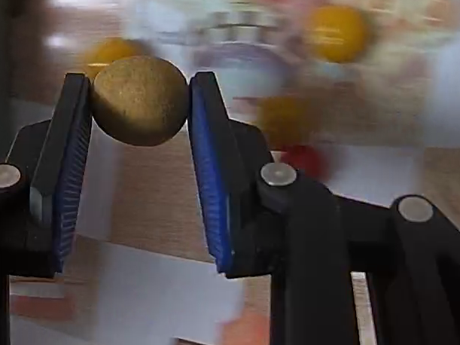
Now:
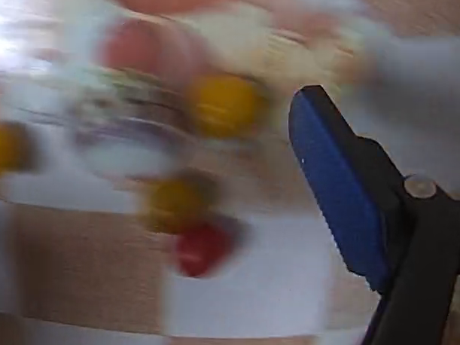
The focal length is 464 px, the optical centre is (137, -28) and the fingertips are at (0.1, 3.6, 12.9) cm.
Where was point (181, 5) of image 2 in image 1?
out of view
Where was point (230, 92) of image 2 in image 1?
[342, 23]
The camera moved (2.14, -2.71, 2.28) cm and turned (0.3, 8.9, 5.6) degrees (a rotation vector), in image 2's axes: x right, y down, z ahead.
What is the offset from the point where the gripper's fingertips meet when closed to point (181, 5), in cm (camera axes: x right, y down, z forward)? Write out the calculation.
Same point in image 1: out of view, so can't triangulate
Depth: about 16.3 cm
Right of the camera = (x - centre x) * depth / focal length = (181 - 137) * 16.3 / 464 = 1.5 cm
Down from the camera = (y - centre y) * depth / focal length = (5 - (-28)) * 16.3 / 464 = 1.2 cm
From the fingertips = (right, down, depth) - fingertips = (1.5, 1.2, 16.3) - (0.1, 3.6, 12.9) = (1.4, -2.4, 3.4) cm
Between the fingers? no
